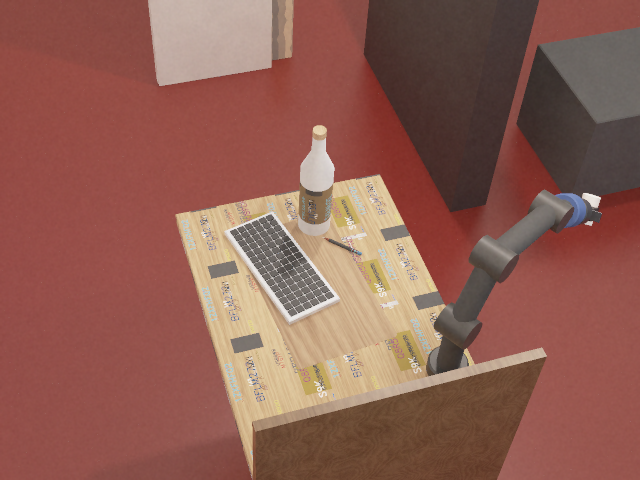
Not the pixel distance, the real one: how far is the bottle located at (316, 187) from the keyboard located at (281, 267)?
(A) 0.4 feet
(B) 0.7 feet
(B)
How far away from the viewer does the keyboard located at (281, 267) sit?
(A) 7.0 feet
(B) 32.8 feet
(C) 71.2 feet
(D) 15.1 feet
(A)
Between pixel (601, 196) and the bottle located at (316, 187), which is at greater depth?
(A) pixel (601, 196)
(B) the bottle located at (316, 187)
(A)
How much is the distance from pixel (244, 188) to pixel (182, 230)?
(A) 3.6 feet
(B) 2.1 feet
(A)
